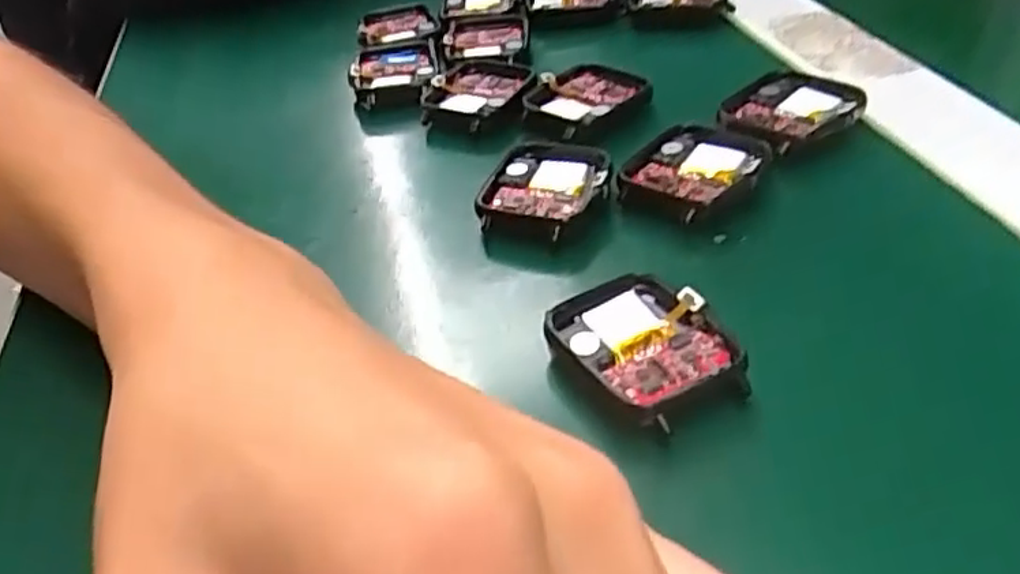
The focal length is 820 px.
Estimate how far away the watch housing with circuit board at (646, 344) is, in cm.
20.3
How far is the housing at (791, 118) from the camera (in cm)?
28.3
